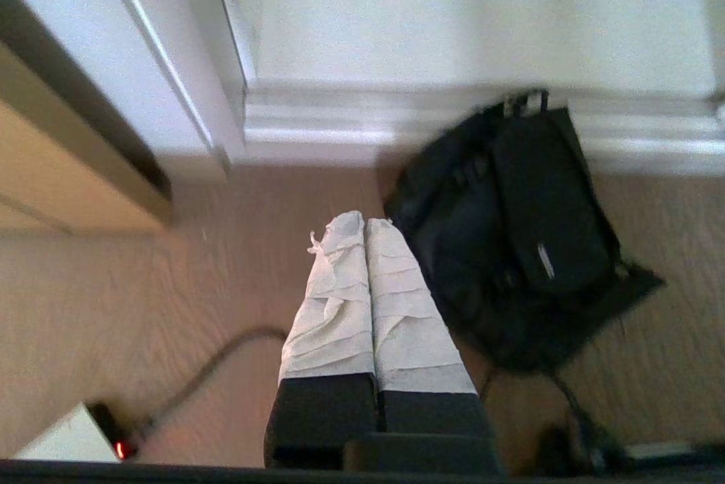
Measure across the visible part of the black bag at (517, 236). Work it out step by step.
True size ≈ 35.0 cm
Edges: (456, 126), (580, 348)
Apparent size = √((580 - 456)² + (348 - 126)²) = 254 px
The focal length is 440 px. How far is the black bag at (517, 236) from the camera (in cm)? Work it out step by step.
Depth = focal length · true size / apparent size = 440 · 35.0 / 254 = 60.6 cm
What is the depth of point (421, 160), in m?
0.59
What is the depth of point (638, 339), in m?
0.65
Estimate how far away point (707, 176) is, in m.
0.71
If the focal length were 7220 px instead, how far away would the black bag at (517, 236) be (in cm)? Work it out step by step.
Depth = focal length · true size / apparent size = 7220 · 35.0 / 254 = 994.9 cm
